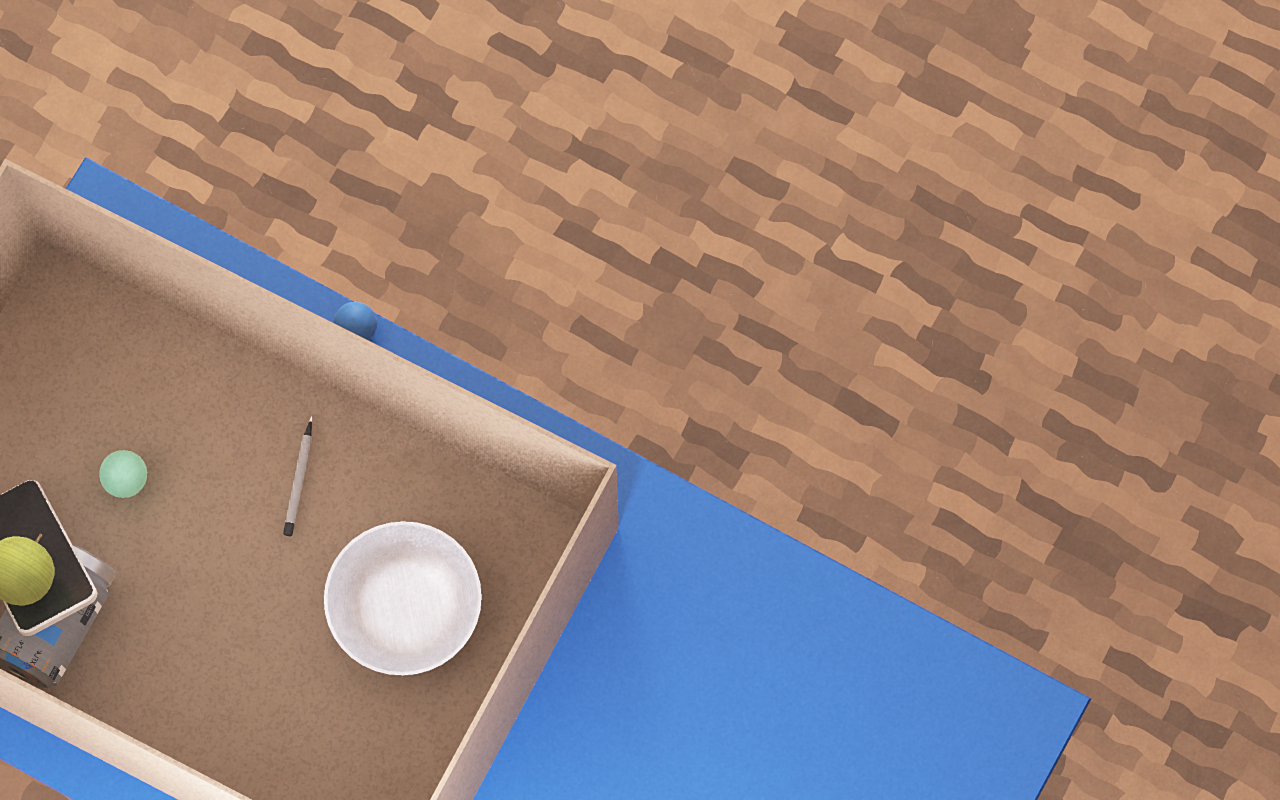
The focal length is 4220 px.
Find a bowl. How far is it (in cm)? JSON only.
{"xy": [402, 598], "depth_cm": 378.1}
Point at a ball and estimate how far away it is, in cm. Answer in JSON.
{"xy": [357, 319], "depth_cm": 381.8}
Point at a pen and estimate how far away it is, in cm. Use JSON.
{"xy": [298, 480], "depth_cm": 380.7}
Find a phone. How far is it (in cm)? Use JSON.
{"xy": [69, 571], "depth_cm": 370.0}
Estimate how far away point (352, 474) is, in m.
3.82
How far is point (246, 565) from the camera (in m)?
3.79
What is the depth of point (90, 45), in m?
4.85
